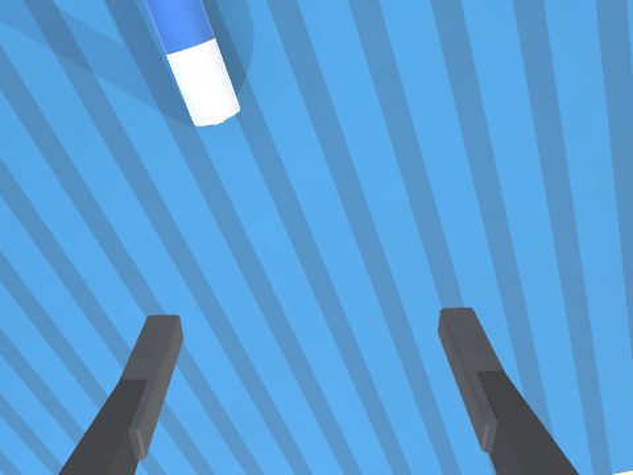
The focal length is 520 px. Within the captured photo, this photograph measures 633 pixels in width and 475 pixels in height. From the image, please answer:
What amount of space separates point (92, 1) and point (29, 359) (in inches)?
5.53

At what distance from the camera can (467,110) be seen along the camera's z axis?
0.16 meters

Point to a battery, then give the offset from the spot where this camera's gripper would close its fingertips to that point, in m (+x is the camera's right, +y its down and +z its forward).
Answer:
[194, 60], offset (-0.031, -0.070, -0.001)

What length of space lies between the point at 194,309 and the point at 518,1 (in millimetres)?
146

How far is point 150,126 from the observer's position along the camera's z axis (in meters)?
0.16

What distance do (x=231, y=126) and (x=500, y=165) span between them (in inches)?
3.40

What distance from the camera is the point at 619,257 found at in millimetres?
183

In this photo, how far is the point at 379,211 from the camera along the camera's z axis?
17.4 cm

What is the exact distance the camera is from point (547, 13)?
0.477 ft

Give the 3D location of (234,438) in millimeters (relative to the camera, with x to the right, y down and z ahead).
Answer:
(-36, 88, 226)

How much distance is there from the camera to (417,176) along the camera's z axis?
168mm

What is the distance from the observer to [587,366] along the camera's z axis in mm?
206

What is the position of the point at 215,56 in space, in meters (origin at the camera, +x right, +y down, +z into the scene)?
(-0.028, -0.049, 0.140)

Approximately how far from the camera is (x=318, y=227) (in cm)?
17.7

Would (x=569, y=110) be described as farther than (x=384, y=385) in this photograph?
No

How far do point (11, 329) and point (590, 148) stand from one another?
8.51 inches
